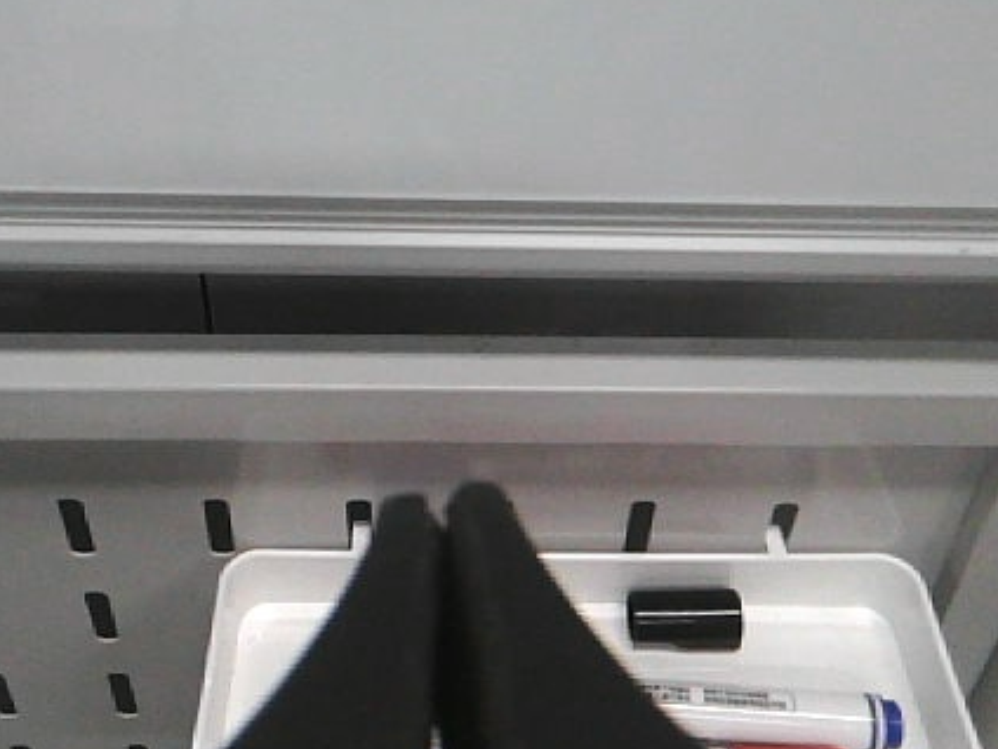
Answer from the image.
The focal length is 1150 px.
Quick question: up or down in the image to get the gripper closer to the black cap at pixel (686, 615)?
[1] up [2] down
[2] down
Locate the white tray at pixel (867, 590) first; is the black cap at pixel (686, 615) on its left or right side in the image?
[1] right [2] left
[2] left
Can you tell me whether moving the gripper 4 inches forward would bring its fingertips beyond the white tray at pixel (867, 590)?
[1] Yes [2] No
[2] No
